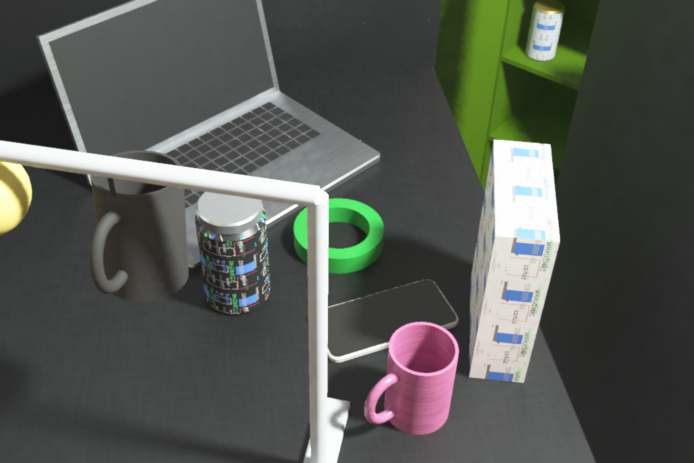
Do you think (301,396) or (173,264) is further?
(301,396)

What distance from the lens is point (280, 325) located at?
958 mm

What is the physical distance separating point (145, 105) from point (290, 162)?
0.206 m

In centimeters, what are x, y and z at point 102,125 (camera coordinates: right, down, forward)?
(-31.5, -13.6, 110.4)

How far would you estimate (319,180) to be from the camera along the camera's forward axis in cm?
113.3

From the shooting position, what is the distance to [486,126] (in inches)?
81.10

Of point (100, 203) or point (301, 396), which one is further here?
point (301, 396)

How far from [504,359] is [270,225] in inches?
13.84

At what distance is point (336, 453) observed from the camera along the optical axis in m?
0.825

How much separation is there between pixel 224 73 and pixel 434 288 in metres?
0.454

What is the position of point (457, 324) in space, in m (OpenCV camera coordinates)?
(0.124, 0.105, 0.965)

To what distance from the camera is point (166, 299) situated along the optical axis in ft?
3.229

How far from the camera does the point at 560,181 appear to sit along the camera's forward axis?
162.1 centimetres

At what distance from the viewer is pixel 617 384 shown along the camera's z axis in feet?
4.737

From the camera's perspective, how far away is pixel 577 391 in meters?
1.621

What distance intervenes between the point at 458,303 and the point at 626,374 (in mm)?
550
